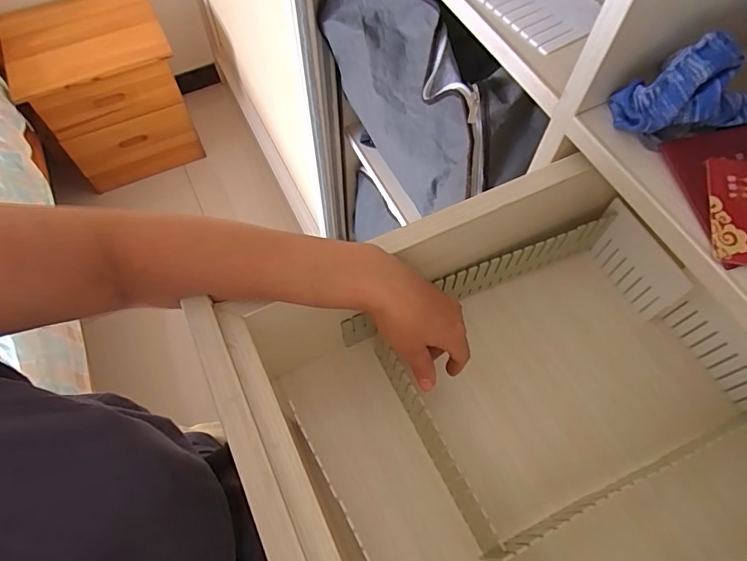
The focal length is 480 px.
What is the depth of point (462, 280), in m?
0.505
